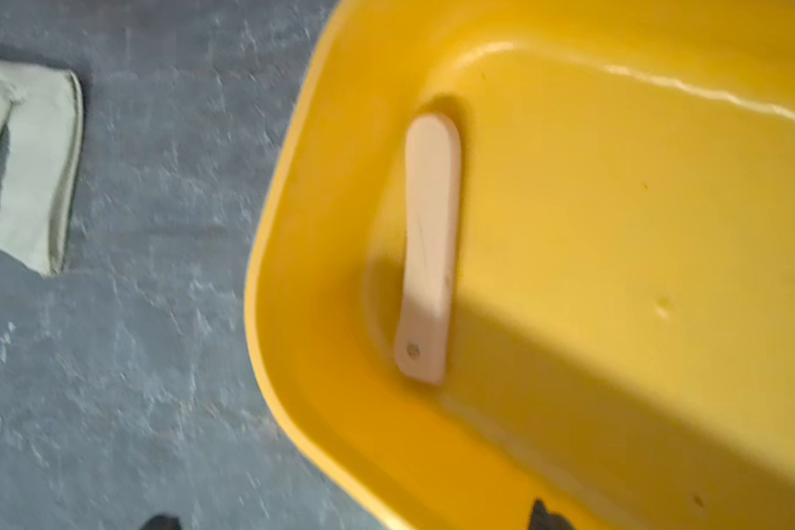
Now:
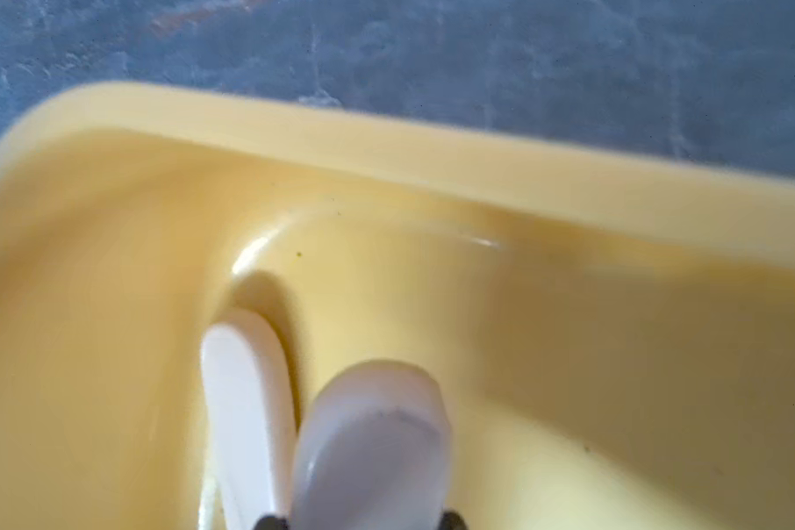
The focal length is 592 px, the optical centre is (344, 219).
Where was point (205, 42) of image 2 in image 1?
hidden
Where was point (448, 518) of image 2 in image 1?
moved
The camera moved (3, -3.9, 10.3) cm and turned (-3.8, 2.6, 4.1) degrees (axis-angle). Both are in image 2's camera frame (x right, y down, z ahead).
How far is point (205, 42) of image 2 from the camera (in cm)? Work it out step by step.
In image 1: hidden, so can't triangulate
Estimated depth ≈ 15.3 cm
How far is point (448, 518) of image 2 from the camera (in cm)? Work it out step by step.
In image 1: it moved, so can't triangulate
Estimated depth ≈ 9.3 cm
